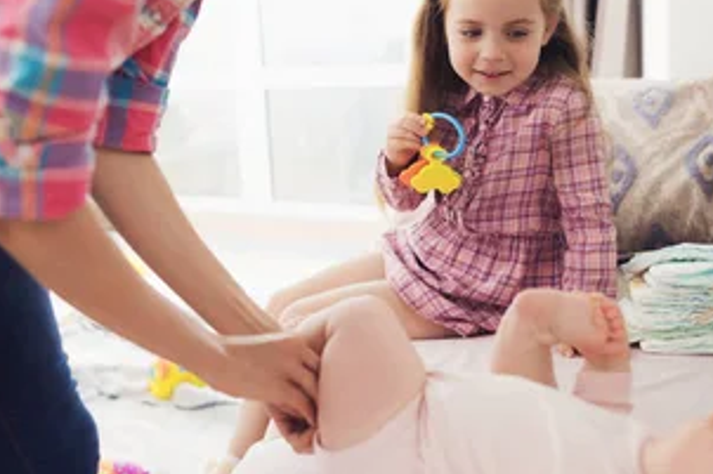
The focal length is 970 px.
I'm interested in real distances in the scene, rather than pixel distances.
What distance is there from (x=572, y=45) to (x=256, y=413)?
35.2 inches

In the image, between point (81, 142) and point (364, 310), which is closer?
point (81, 142)

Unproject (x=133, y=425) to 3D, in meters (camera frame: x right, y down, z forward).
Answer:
(-0.50, 0.42, 2.22)

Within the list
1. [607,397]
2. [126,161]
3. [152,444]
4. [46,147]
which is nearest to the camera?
[46,147]

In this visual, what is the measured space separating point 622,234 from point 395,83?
2.31m

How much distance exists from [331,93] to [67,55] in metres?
3.88

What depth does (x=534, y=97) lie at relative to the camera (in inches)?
69.3

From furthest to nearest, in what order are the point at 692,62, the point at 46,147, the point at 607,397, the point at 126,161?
1. the point at 692,62
2. the point at 607,397
3. the point at 126,161
4. the point at 46,147

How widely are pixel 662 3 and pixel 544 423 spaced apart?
2.11 metres

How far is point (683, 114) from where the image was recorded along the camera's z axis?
1932mm

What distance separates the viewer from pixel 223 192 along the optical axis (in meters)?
4.65

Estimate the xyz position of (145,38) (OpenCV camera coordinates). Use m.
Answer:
(-0.19, -0.18, 0.86)

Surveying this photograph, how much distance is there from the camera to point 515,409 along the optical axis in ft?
3.43

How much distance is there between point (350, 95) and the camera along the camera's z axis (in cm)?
445

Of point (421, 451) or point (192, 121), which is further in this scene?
point (192, 121)

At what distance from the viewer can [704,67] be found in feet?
9.08

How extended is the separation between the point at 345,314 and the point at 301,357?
0.31ft

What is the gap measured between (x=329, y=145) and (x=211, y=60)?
68 centimetres

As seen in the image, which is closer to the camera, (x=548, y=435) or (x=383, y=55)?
(x=548, y=435)

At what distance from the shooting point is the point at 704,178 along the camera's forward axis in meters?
1.82

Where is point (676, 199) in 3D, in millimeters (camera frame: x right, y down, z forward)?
(591, -72, 1825)

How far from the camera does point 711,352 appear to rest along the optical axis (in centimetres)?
147

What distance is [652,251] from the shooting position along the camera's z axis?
181 cm
